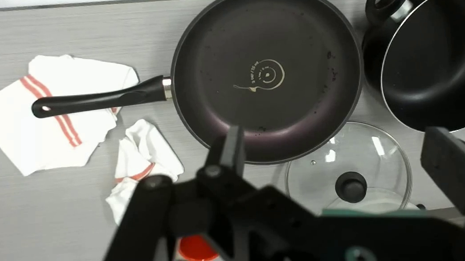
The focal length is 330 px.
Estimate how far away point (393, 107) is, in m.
0.581
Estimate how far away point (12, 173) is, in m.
0.602
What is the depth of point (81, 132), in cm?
55.5
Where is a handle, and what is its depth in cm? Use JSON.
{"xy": [152, 91], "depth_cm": 51.3}
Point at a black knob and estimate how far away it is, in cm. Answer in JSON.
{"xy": [350, 182], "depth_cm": 61.4}
